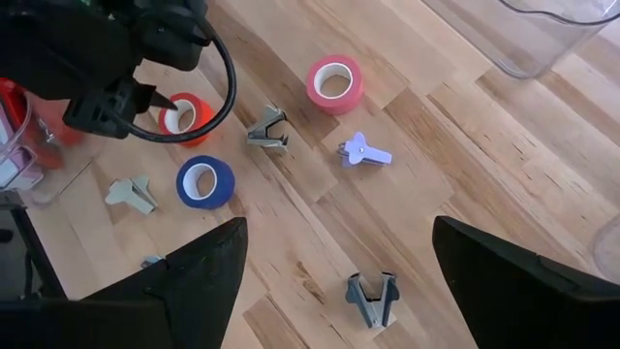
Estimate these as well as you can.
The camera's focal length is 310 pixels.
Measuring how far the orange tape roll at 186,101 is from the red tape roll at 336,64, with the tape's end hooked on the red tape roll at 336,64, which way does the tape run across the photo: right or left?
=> left
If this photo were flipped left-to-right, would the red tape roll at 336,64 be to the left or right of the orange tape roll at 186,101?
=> left
